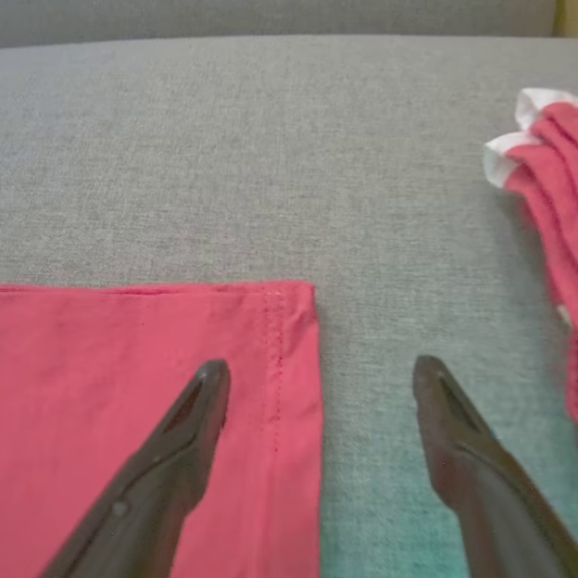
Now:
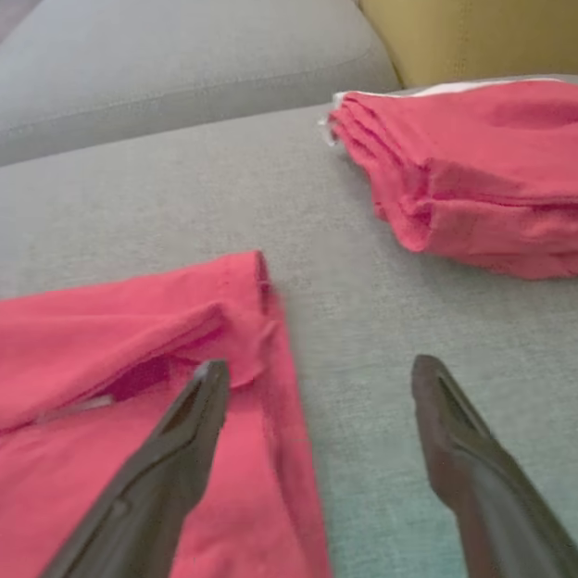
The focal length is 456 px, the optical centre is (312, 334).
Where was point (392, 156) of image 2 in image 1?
out of view
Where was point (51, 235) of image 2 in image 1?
[21, 271]
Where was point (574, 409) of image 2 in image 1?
out of view
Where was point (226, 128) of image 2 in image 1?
[318, 76]
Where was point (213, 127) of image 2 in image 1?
[297, 67]
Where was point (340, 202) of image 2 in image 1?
[494, 319]
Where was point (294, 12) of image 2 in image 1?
out of view
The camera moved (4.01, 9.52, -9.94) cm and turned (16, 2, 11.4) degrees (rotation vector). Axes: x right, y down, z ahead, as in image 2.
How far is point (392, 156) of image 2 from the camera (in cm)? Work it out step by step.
Same point in image 1: out of view, so can't triangulate
Estimated depth ≈ 19.5 cm
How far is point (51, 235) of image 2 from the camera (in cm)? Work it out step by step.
Same point in image 1: (21, 271)
Lens distortion: small
Corrected for the turn = (21, 271) rotated by (-16, -2, -11.4) degrees = (-2, 462)
Shift in y = 462 - 235 = 227 px
Pixels from centre = 462 - 334 = 128 px
Depth = (focal length × move down - pixels from centre × move ahead) / shift = (456 × 9.52 - 128 × (-9.94)) / 227 = (4341.12 - (-1272.32)) / 227 = 5613.44 / 227 = 24.7 cm
